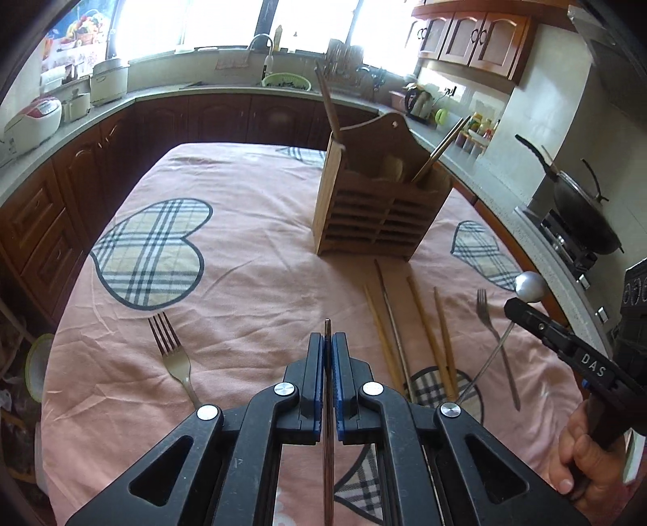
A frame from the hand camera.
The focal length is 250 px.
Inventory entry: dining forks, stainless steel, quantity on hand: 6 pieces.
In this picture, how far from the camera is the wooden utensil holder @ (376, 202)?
Looks like 27.1 cm.
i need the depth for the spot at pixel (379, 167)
Depth: 29.1 cm.
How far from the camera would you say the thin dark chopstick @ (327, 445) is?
Looks like 10.4 cm.
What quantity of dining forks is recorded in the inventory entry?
The inventory entry records 6 pieces.
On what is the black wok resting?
The black wok is resting on the stove.
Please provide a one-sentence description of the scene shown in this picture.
In a kitchen, a black gripper extends over a cloth-covered table holding a wooden holder, chopsticks and metal cutlery, while a hand is visible at the right.
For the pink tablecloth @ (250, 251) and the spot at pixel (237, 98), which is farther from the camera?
the spot at pixel (237, 98)
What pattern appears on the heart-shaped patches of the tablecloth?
The heart-shaped patches bear a plaid pattern.
